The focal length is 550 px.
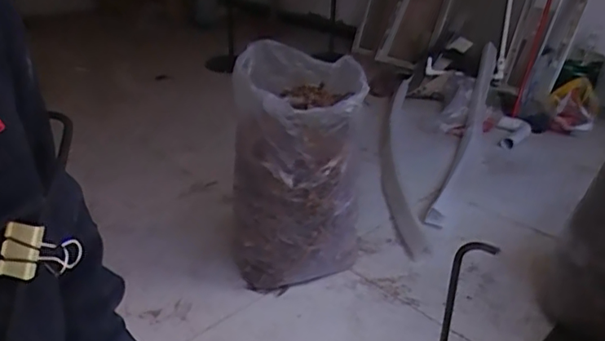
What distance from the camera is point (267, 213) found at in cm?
173.6

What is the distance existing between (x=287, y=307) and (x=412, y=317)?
1.379ft

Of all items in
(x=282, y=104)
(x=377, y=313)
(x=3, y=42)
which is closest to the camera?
(x=3, y=42)

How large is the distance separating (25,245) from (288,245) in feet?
4.920

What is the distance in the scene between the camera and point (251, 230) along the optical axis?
1.803 m

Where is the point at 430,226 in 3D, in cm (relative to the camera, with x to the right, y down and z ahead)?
(53.5, 23.4, 230.5)

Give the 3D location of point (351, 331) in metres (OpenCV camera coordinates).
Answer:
(0.154, 0.510, 1.742)

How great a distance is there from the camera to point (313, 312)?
1.829m

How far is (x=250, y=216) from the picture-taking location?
178.6 cm

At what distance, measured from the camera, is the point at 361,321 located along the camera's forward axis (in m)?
1.772

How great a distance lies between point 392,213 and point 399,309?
1.673 ft

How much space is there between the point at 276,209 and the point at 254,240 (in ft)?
0.559

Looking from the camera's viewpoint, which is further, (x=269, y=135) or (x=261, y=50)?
(x=261, y=50)

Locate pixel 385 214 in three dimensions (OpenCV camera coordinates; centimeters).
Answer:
(33.6, 17.7, 223.5)

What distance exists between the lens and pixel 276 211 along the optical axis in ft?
5.581

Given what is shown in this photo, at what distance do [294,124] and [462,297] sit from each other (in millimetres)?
862

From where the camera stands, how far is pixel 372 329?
5.756 feet

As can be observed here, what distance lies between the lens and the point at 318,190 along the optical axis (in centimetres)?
171.7

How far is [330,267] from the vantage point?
186.4 centimetres

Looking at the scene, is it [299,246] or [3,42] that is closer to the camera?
[3,42]

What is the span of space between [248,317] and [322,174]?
1.788ft

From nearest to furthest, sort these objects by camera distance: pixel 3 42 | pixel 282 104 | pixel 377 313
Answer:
pixel 3 42 < pixel 282 104 < pixel 377 313
